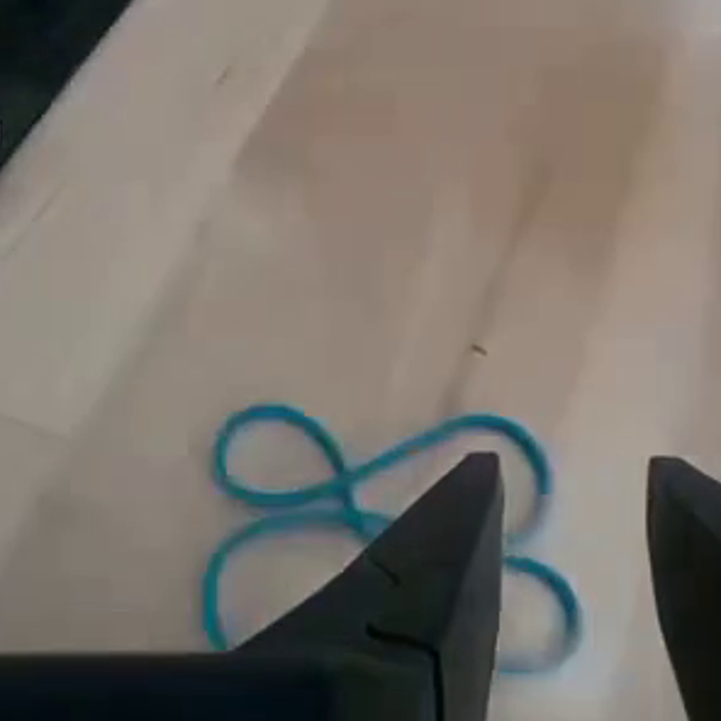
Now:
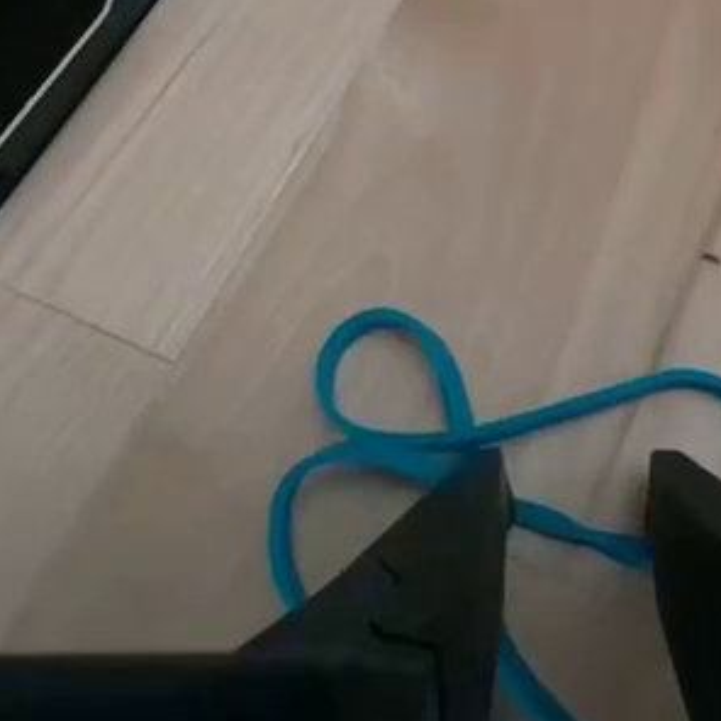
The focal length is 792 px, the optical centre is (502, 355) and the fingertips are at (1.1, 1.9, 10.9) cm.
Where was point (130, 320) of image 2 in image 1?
[23, 405]
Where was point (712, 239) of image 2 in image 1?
[479, 337]
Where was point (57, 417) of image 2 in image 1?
out of view
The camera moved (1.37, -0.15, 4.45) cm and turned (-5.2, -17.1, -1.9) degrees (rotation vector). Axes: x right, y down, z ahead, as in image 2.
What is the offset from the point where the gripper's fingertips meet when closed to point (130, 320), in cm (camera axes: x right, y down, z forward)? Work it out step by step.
In image 1: (23, 405)
Lens distortion: small
Without the rotation = (23, 405) rotated by (5.2, 17.1, 1.9) degrees = (304, 321)
Shift in x = 304 − 130 = 174 px
Pixels from centre = 304 − 502 = -198 px
Depth = (focal length × move right − pixels from centre × move ahead) / shift = (792 × 1.37 − (-198) × 4.45) / 174 = (1085.04 − (-881.1)) / 174 = 1966.14 / 174 = 11.3 cm
Right of the camera = (x − centre x) × depth / focal length = (130 − 502) × 11.3 / 792 = -5.3 cm
Down from the camera = (y − centre y) × depth / focal length = (320 − 355) × 11.3 / 792 = -0.5 cm
Offset = (right, down, depth) − fingertips = (-5.3, -0.5, 11.3) − (1.1, 1.9, 10.9) = (-6.4, -2.4, 0.4) cm
Between the fingers? no
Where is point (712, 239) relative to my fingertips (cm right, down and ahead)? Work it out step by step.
In image 1: (479, 337)
Lens distortion: small
Without the rotation = (479, 337) rotated by (5.2, 17.1, 1.9) degrees = (723, 265)
Shift in y = 265 − 239 = 26 px
Pixels from centre = 265 − 355 = -90 px
Depth = (focal length × move down − pixels from centre × move ahead) / shift = (792 × (-0.15) − (-90) × 4.45) / 26 = (-118.8 − (-400.5)) / 26 = 281.7 / 26 = 10.8 cm
Right of the camera = (x − centre x) × depth / focal length = (712 − 502) × 10.8 / 792 = 2.9 cm
Down from the camera = (y − centre y) × depth / focal length = (239 − 355) × 10.8 / 792 = -1.6 cm
Offset = (right, down, depth) − fingertips = (2.9, -1.6, 10.8) − (1.1, 1.9, 10.9) = (1.8, -3.5, -0.1) cm
Between the fingers? no
